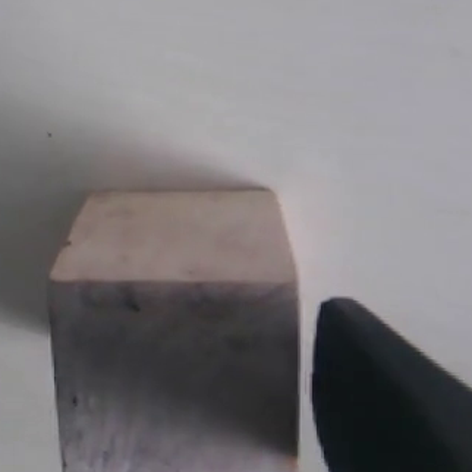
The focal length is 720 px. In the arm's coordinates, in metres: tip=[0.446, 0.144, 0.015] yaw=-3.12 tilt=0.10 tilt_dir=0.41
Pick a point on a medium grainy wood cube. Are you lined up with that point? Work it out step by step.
Medium grainy wood cube: at (176, 293)
Going straight down, the gripper lands at: (149, 357)
Offset right in the image ≈ 0.003 m
Offset up in the image ≈ 0.015 m
Image right, in the arm's axes = (cos(yaw), sin(yaw)) = (cos(-3.12), sin(-3.12)) = (-1.000, -0.022)
Image up, in the arm's axes = (-sin(yaw), cos(yaw)) = (0.022, -1.000)
Move = offset right · image right + offset up · image up = 0.003 · (-1.000, -0.022) + 0.015 · (0.022, -1.000) = (-0.003, -0.015) m
Goal = tip + move = (0.446, 0.144) + (-0.003, -0.015) = (0.443, 0.129) m
Distance to move = √((-0.003)² + (-0.015)²) = 0.015 m
Lined up (within 0.02 m)? 0.015 < 0.02, so yes
